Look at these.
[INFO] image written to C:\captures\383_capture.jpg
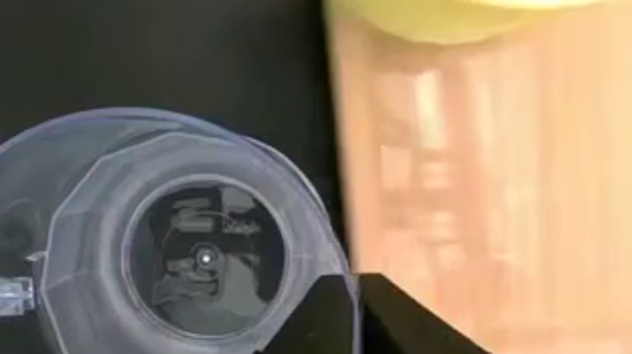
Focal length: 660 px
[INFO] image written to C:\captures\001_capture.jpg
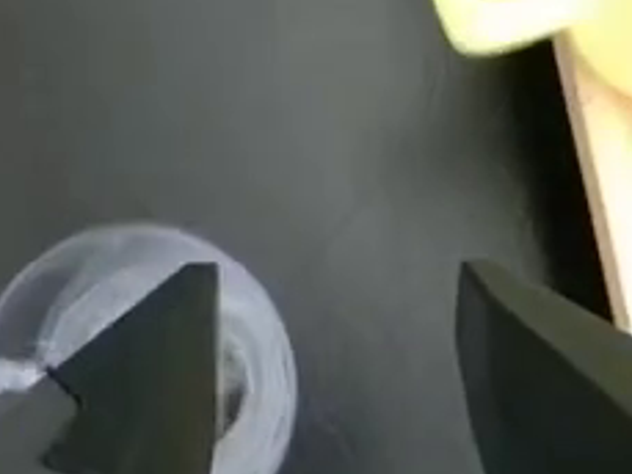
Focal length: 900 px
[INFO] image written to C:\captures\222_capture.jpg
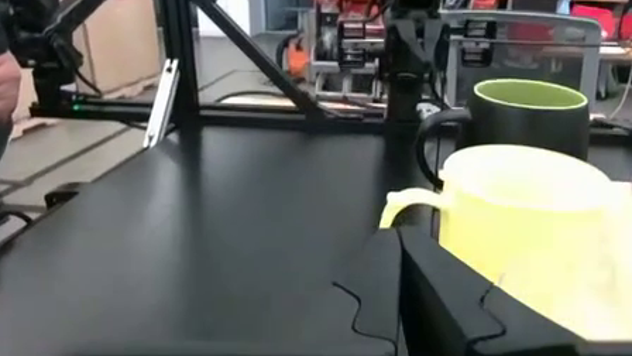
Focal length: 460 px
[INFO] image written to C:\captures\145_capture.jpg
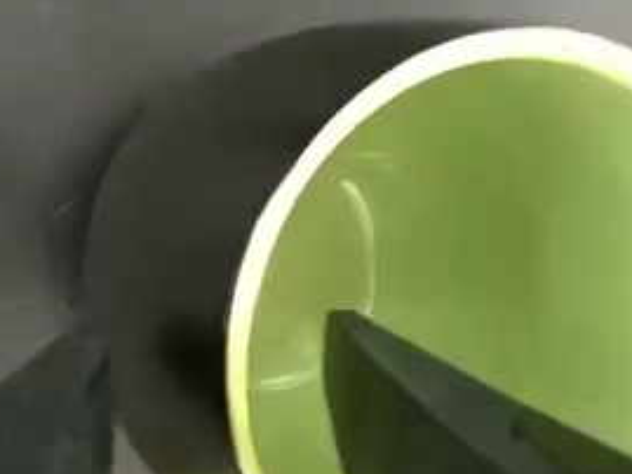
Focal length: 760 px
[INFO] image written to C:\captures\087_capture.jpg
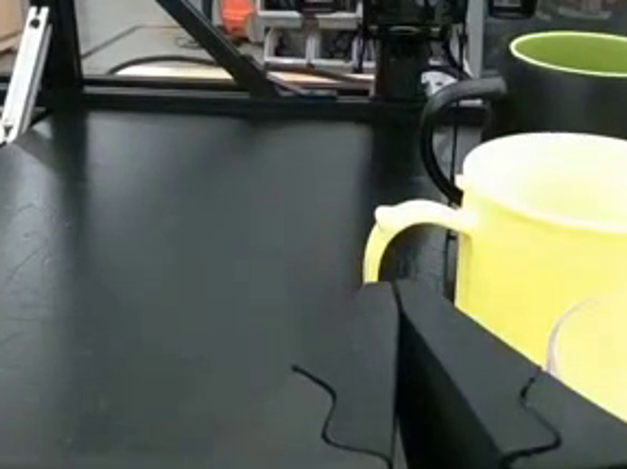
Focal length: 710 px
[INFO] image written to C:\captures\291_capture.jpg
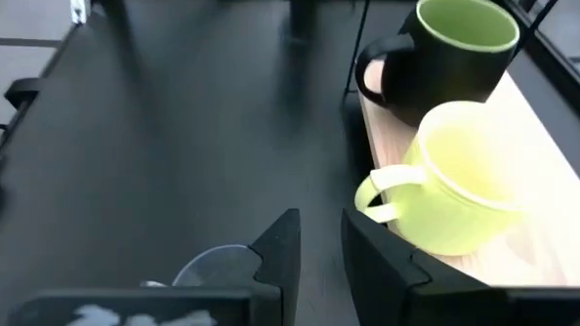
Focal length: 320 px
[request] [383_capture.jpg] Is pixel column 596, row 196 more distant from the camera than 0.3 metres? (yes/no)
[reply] no
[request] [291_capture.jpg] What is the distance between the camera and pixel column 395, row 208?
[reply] Close to 0.234 metres.
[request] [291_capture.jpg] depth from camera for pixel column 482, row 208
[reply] Close to 0.174 metres.
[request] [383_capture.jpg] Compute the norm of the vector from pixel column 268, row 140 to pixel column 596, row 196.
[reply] Just about 0.109 metres.
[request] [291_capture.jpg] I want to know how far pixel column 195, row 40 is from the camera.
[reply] Estimated at 0.455 metres.
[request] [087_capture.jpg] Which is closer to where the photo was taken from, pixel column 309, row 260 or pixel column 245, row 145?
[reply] It's pixel column 309, row 260.
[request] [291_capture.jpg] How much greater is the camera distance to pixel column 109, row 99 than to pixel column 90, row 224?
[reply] 0.095 metres behind.
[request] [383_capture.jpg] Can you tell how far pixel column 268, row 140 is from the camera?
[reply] Around 0.237 metres.
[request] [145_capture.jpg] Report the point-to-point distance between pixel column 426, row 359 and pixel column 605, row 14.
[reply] My estimate is 0.214 metres.
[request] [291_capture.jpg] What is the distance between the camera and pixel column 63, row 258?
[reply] It's 0.262 metres away.
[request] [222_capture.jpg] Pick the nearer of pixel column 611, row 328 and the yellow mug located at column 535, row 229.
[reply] Should be the yellow mug located at column 535, row 229.
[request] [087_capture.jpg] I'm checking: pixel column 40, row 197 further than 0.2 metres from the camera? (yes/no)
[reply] yes
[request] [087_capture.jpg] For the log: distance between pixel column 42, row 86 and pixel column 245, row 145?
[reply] It comes to 0.242 metres.
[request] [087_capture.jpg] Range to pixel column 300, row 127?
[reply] The depth is 0.662 metres.
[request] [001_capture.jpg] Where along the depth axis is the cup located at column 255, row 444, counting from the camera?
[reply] The depth is 0.270 metres.
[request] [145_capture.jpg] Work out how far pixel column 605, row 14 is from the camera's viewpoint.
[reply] I'd estimate 0.271 metres.
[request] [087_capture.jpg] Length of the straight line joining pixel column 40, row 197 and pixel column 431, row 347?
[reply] 0.487 metres or so.
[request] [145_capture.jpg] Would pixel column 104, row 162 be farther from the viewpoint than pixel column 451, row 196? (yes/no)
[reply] yes
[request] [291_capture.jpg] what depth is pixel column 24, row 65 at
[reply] The camera is 0.410 metres from pixel column 24, row 65.
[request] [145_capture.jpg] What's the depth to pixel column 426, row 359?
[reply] Depth: 0.093 metres.
